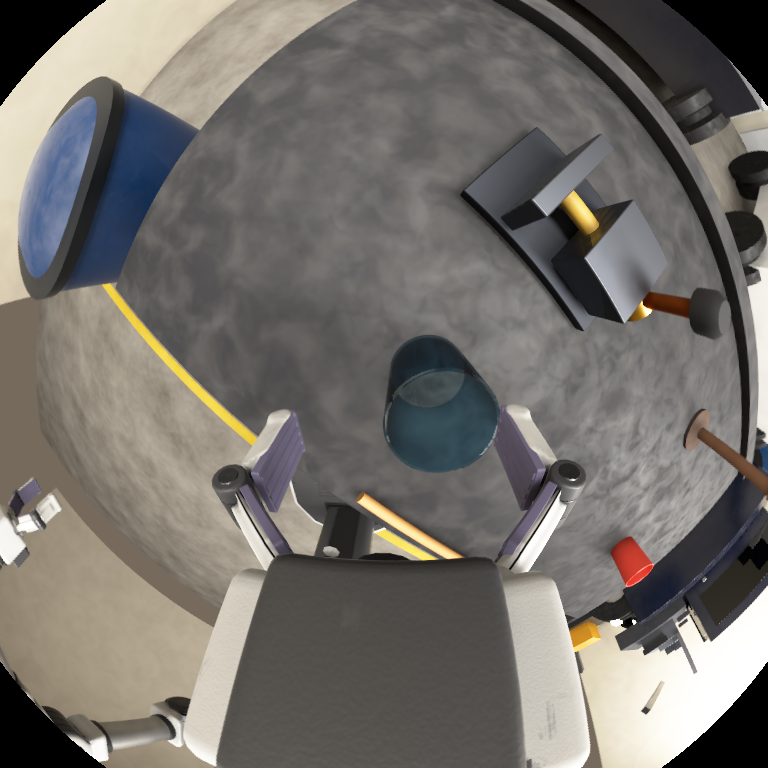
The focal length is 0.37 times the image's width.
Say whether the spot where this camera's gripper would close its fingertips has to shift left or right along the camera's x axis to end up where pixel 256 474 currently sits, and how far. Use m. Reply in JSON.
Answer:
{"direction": "left", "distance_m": 0.053}

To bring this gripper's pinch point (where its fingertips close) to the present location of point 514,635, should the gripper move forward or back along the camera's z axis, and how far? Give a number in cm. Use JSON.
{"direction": "back", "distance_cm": 10.2}

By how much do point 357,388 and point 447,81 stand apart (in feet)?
1.15

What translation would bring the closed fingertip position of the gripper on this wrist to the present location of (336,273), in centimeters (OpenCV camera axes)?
(-5.1, -12.4, 11.6)

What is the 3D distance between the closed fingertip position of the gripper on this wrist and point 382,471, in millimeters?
204

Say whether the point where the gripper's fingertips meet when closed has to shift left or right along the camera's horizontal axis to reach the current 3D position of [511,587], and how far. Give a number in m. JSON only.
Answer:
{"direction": "right", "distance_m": 0.018}

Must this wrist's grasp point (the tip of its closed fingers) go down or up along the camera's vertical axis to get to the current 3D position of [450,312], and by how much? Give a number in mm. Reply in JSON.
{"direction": "up", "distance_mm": 88}

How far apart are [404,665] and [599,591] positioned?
864mm

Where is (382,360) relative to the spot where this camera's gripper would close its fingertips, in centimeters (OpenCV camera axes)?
(-0.8, -4.4, 14.2)

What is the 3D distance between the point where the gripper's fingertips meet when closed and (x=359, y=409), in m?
0.17

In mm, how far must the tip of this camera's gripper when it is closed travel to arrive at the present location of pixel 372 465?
200

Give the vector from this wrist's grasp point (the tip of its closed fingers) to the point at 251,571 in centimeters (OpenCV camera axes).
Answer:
(-3.6, 1.9, -8.6)

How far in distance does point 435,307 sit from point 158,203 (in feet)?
1.18

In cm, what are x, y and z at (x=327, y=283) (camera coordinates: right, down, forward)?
(-5.3, -9.5, 25.4)

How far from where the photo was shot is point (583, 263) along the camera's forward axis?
168 millimetres

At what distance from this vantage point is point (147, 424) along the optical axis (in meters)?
1.48

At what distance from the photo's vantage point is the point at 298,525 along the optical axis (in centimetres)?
164.5

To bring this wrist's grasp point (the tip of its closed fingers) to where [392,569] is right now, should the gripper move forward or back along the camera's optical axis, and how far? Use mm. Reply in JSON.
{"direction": "back", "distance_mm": 104}

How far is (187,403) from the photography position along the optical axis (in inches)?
54.63

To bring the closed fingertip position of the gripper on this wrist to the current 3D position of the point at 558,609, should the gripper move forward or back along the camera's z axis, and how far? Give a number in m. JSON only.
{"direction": "back", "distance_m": 0.099}
